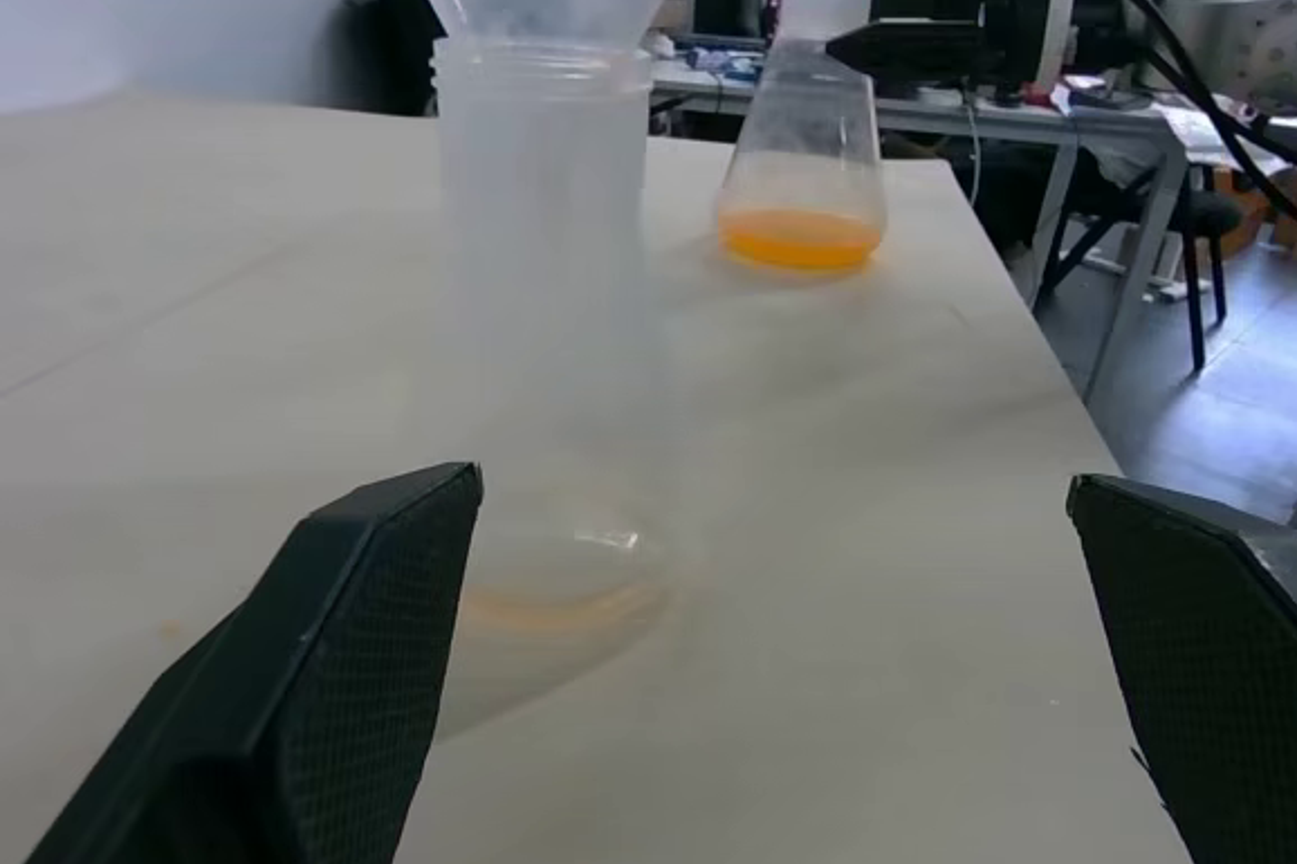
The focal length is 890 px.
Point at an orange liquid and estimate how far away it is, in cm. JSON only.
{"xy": [799, 239], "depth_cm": 46.3}
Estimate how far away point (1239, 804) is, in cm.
7.0
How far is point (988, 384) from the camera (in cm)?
36.8
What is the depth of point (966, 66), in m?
0.388
